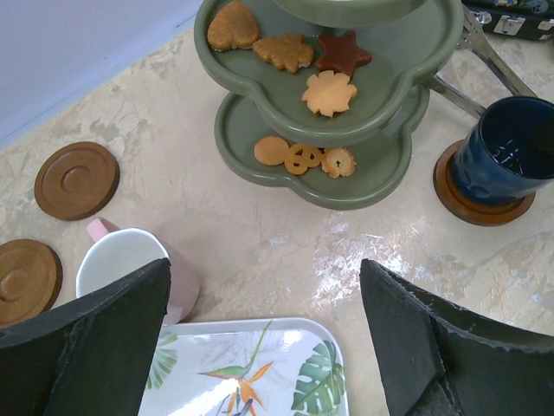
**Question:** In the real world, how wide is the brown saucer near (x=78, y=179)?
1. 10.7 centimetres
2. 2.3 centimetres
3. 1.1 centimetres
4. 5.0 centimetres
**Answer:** 1

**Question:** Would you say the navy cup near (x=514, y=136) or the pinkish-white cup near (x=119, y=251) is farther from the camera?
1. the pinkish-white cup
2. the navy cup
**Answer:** 2

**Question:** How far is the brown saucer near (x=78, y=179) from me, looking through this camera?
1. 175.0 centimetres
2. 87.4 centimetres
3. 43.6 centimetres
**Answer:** 3

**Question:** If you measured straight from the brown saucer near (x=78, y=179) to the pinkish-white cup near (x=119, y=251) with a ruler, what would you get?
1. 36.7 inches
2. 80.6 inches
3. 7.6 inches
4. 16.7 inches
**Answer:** 3

